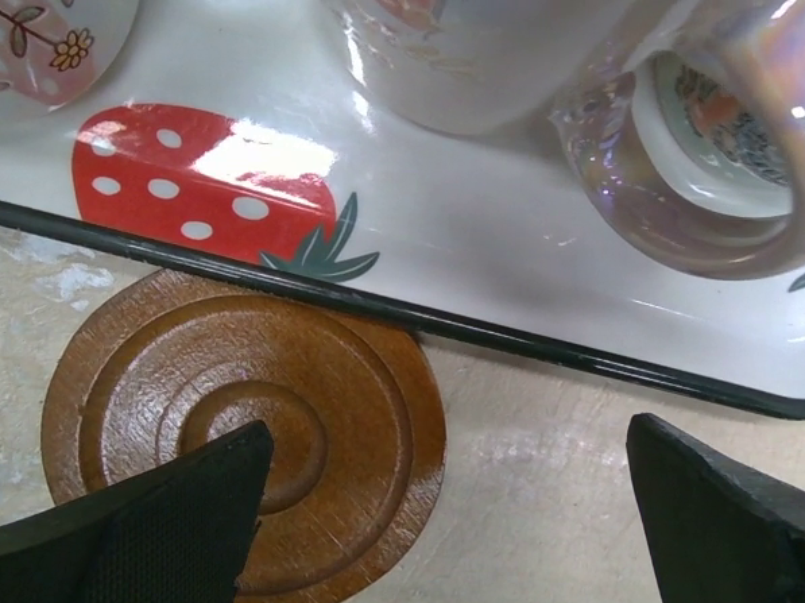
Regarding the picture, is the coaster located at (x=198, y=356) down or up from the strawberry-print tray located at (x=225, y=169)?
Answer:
down
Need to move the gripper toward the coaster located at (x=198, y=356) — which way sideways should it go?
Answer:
left
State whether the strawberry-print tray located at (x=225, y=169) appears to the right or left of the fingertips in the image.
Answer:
left
